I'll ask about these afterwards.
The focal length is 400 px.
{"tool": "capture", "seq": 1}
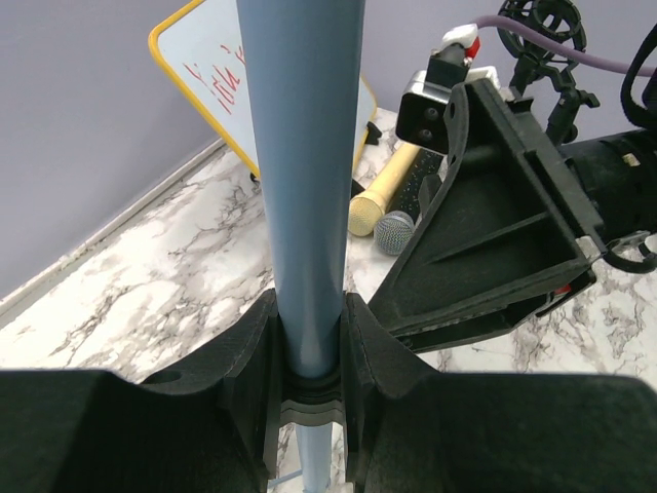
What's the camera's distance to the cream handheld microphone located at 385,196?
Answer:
around 0.524 metres
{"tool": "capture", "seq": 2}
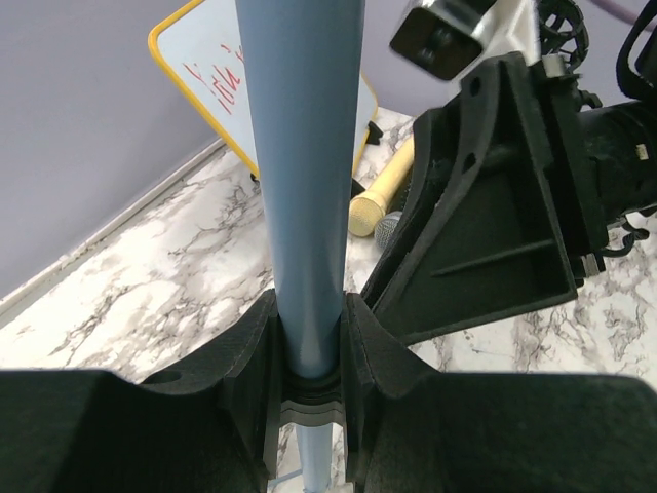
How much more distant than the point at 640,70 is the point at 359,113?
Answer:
around 0.449 metres
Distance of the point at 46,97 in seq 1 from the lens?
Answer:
around 0.414 metres
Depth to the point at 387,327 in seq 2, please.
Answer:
around 0.152 metres
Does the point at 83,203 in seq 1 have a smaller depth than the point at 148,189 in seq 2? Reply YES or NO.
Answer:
YES
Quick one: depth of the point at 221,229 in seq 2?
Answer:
around 0.531 metres
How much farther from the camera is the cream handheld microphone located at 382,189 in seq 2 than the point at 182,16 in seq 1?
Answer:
0.145 metres
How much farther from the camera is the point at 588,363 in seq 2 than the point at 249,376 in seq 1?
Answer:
0.336 metres
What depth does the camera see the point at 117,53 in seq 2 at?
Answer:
around 0.463 metres
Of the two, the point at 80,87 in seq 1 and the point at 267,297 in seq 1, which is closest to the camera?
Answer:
the point at 267,297 in seq 1
